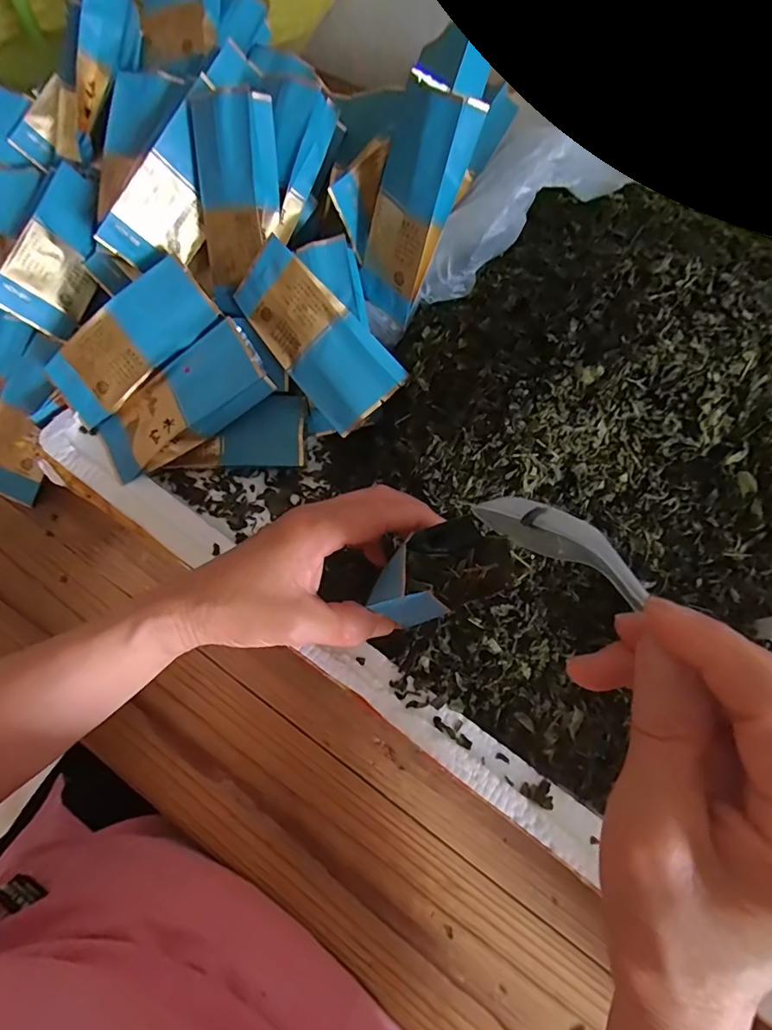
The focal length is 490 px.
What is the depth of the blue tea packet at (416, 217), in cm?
30.9
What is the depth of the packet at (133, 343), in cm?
34.1
